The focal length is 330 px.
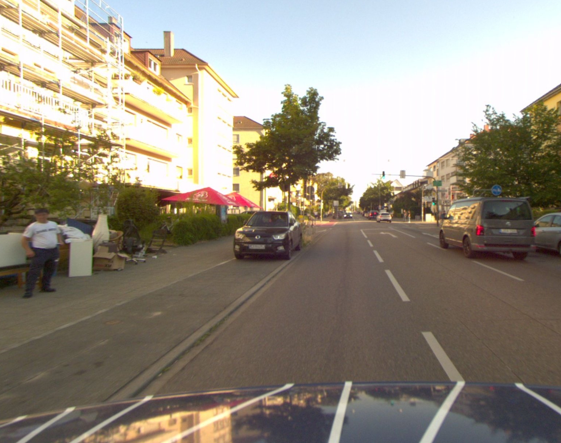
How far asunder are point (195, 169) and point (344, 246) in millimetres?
20180

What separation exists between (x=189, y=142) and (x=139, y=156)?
7021mm

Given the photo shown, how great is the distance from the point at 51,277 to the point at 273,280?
4.21 metres

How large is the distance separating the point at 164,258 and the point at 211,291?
18.2ft

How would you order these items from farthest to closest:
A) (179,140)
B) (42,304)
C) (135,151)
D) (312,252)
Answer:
(179,140)
(135,151)
(312,252)
(42,304)

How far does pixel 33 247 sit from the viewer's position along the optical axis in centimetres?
694

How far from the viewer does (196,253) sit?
13719mm

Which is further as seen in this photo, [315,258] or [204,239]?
[204,239]

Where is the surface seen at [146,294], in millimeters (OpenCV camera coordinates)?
(-2587, 1450, 7387)

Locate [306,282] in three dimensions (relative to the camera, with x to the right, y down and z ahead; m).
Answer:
(0.66, 1.47, 8.05)

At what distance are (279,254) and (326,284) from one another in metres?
3.10

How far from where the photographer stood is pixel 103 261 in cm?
923

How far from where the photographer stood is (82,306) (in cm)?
664

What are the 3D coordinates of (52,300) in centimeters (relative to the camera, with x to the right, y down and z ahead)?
(-410, 144, 719)

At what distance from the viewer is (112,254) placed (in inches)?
389

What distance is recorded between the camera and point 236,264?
1097cm

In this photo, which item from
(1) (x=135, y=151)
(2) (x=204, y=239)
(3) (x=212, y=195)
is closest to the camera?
(2) (x=204, y=239)

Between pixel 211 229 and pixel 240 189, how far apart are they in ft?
135

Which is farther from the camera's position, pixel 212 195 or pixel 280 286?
pixel 212 195

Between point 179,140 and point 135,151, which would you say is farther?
point 179,140

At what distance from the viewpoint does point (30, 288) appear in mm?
6879

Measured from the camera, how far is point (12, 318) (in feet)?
20.3

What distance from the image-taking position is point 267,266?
10.6 metres
